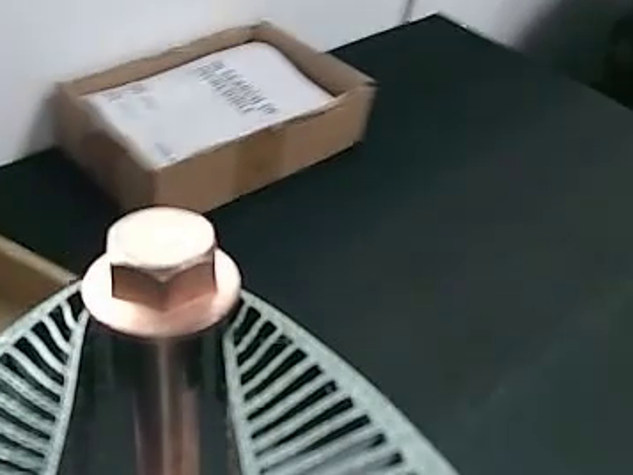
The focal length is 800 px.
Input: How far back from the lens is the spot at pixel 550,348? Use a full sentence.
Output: From the viewpoint of this photo, the spot at pixel 550,348 is 473 mm away.
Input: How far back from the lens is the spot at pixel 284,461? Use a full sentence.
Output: From the viewpoint of this photo, the spot at pixel 284,461 is 90 mm away.
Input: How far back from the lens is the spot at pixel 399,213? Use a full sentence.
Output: From the viewpoint of this photo, the spot at pixel 399,213 is 539 mm away.
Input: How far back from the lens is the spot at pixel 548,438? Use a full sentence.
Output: From the viewpoint of this photo, the spot at pixel 548,438 is 427 mm away.
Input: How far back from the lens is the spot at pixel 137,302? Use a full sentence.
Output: From the viewpoint of this photo, the spot at pixel 137,302 is 116 mm away.
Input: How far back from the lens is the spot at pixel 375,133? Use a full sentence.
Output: From the viewpoint of this photo, the spot at pixel 375,133 is 603 mm away.
